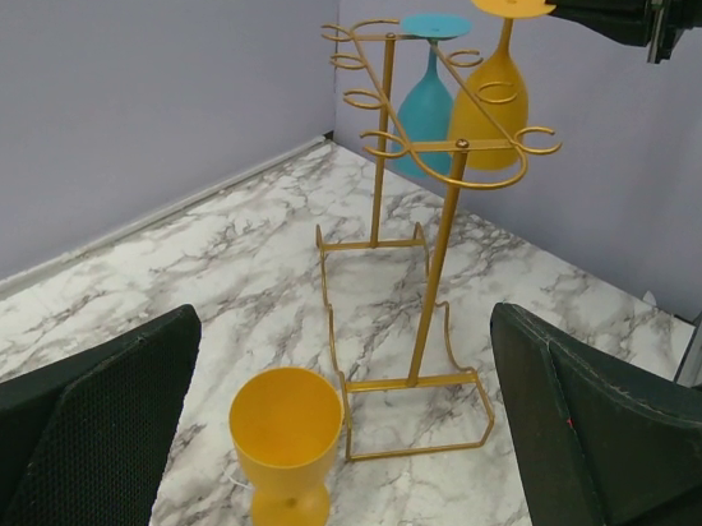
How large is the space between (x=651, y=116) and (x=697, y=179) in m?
0.104

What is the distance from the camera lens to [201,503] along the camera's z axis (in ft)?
1.572

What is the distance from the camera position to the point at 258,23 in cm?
78.6

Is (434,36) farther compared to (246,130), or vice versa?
(246,130)

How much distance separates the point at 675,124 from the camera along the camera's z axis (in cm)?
62.7

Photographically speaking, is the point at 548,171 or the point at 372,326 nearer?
the point at 372,326

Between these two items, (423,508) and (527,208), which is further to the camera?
(527,208)

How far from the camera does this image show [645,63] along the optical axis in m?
0.618

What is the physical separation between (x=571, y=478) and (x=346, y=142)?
100.8 centimetres

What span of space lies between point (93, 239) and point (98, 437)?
73.5 cm

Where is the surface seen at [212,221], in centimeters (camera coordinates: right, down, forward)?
(-21.8, -6.6, 79.7)

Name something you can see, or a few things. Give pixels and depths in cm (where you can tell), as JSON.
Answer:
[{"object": "table", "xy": [222, 502], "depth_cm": 48.1}, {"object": "held glass", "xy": [493, 93]}, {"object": "rack", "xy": [448, 176]}]

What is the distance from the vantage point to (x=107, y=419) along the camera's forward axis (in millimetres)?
98

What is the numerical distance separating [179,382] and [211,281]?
1.906ft

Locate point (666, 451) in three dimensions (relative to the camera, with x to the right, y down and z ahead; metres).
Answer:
(0.041, 0.024, 0.063)

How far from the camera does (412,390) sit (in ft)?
1.930

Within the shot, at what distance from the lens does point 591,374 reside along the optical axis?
8.8 centimetres

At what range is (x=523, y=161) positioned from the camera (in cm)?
33.7
